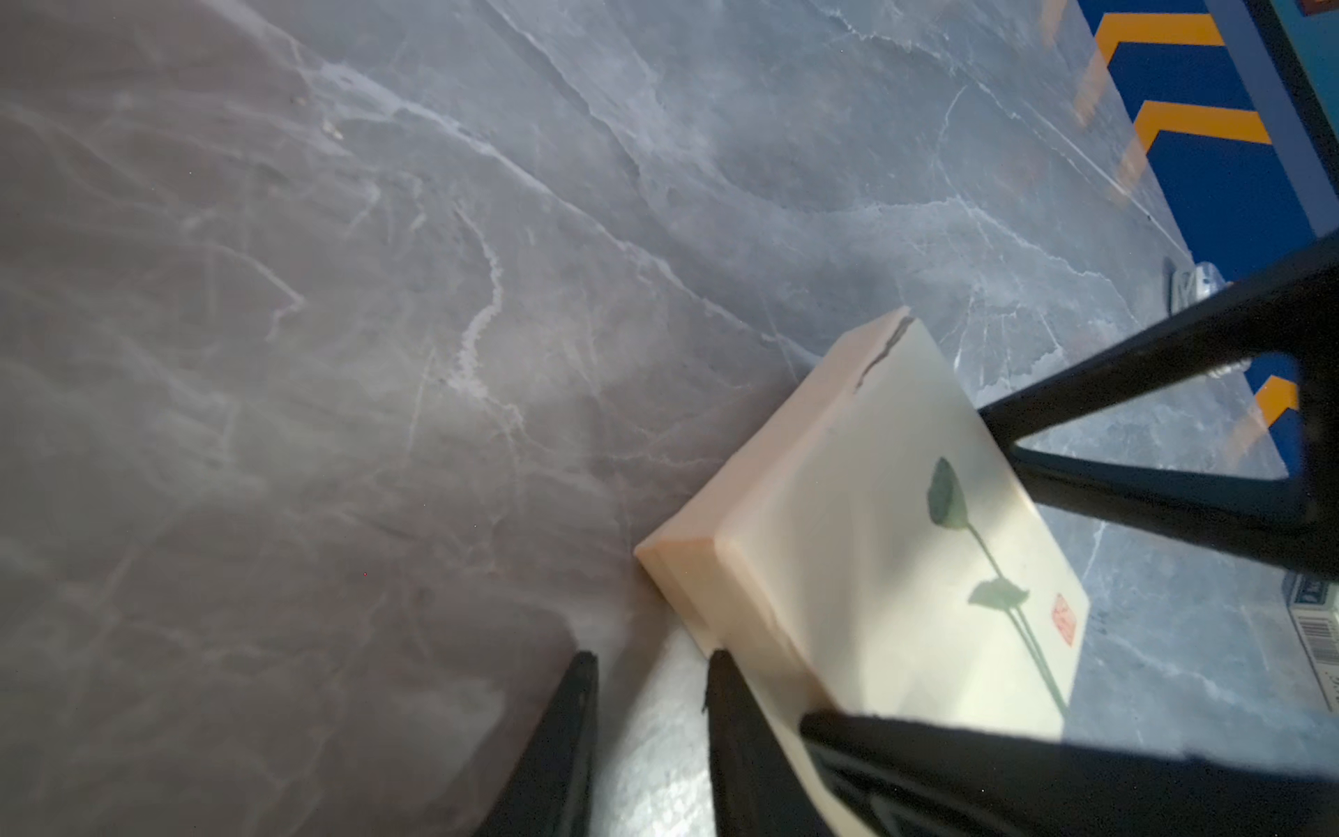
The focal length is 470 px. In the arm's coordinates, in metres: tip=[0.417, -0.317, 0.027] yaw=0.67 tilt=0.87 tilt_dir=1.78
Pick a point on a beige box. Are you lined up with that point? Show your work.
Beige box: pixel (862, 559)
Spot straight below the gripper: (633, 665)
Offset right in the image ~ 0.028 m
Offset up in the image ~ 0.021 m
Image right, in the arm's axes = (cos(yaw), sin(yaw)) = (cos(0.67), sin(0.67)) = (0.784, 0.621)
Image up, in the arm's axes = (-sin(yaw), cos(yaw)) = (-0.621, 0.784)
Move = offset right * image right + offset up * image up = 0.028 * (0.784, 0.621) + 0.021 * (-0.621, 0.784) = (0.009, 0.034) m
Target = tip + move = (0.417, -0.317) + (0.009, 0.034) = (0.426, -0.283) m
Length of the move = sqrt(0.009**2 + 0.034**2) = 0.035 m
Lined up (within 0.02 m)? 0.035 >= 0.02, so no
